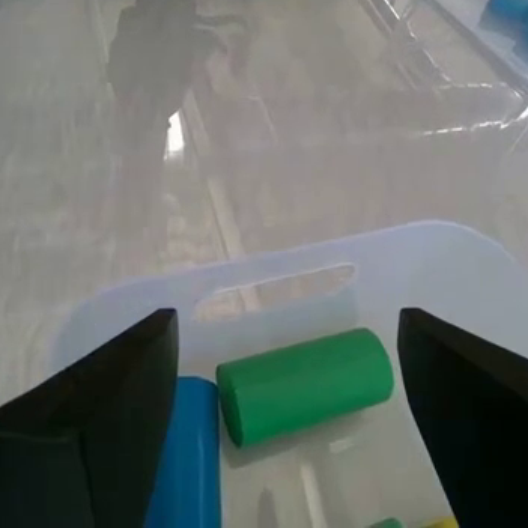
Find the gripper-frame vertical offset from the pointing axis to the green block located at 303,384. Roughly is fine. down 5cm
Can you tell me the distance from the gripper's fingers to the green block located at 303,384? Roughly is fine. around 7cm
